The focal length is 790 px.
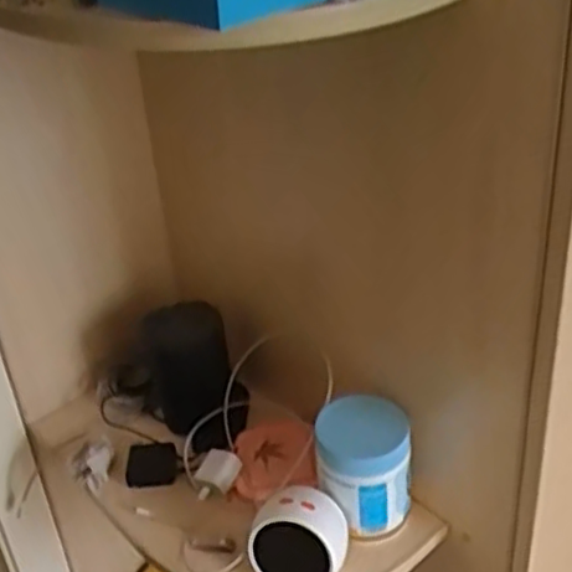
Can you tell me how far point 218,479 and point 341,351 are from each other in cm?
20.1

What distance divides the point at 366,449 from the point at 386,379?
12.0 centimetres

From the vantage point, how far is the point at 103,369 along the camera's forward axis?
109.7 centimetres

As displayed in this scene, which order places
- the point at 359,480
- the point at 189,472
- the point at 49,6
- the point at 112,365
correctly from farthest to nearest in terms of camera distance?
the point at 112,365 > the point at 189,472 > the point at 359,480 > the point at 49,6

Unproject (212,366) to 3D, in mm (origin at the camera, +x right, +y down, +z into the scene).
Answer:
(-89, 98, 968)

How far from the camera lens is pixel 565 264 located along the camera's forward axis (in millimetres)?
615

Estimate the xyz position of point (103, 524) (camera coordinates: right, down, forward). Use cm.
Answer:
(-21.5, 28.0, 94.8)

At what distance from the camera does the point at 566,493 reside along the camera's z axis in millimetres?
796

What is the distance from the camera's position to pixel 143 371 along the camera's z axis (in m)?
1.08

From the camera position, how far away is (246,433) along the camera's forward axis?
965 mm

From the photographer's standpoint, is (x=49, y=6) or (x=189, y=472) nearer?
(x=49, y=6)

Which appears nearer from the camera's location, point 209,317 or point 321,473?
point 321,473

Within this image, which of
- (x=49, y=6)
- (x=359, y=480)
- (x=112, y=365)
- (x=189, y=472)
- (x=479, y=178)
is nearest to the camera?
(x=49, y=6)

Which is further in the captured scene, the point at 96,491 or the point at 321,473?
the point at 96,491

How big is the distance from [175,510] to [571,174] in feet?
1.89

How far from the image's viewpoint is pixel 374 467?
792 millimetres

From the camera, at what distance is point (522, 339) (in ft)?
2.30

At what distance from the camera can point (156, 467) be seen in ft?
3.11

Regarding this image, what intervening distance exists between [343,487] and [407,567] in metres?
0.13

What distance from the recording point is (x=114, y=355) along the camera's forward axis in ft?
3.57

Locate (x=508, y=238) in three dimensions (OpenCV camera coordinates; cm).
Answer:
(18.6, -4.0, 66.4)

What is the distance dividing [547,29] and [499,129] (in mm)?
90

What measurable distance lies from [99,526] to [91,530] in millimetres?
16
